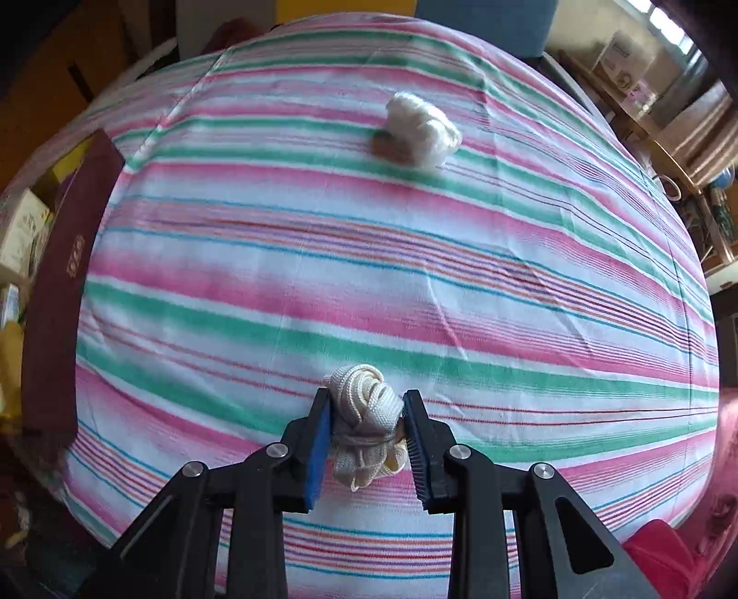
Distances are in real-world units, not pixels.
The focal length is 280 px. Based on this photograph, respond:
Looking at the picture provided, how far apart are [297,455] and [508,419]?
125 mm

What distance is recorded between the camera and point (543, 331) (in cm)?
16.2

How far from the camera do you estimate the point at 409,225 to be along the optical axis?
17.4cm

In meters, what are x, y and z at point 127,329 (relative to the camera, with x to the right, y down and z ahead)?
(-0.155, 0.004, 0.135)

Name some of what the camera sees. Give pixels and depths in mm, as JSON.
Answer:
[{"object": "striped cloth", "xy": [415, 286], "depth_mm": 163}, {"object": "white fluffy wad", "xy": [422, 126], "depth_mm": 165}]

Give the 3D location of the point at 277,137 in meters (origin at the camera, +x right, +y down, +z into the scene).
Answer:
(-0.073, -0.152, 0.188)

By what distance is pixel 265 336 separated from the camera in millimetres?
146

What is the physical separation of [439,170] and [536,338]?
14.2 centimetres

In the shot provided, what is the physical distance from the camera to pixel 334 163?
18.4 cm

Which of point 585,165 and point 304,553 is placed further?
point 585,165

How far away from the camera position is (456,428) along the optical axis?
141mm

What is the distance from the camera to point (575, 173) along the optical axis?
0.701 ft

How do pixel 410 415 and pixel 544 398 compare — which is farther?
pixel 544 398

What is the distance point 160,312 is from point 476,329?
7.59 inches

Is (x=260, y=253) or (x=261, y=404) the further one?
(x=260, y=253)

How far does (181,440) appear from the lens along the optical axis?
123 millimetres

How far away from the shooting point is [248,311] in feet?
0.49

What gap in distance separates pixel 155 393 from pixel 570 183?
1.266 feet
